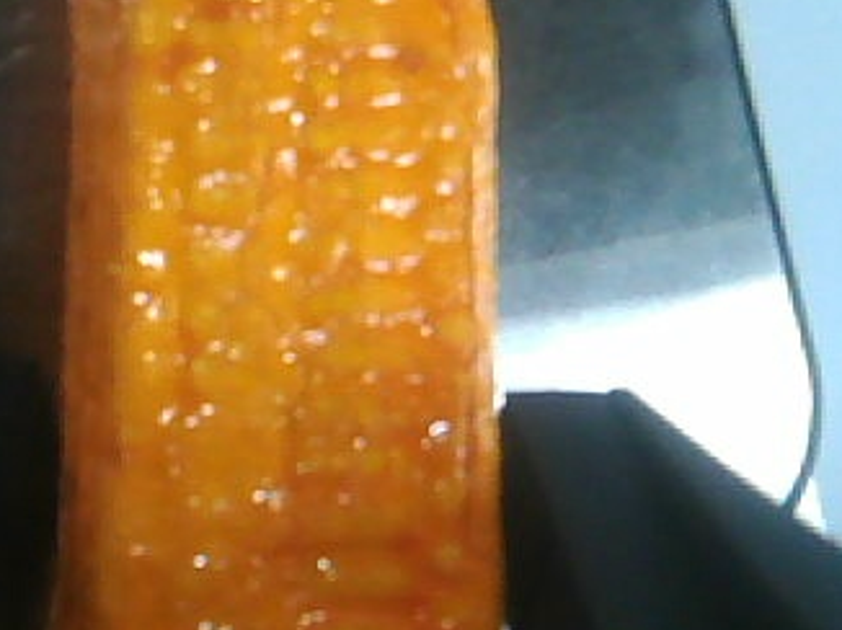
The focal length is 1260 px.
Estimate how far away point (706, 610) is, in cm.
8.5
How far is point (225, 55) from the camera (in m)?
0.10
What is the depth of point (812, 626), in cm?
7.5
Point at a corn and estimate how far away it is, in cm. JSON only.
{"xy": [280, 602], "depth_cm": 9.4}
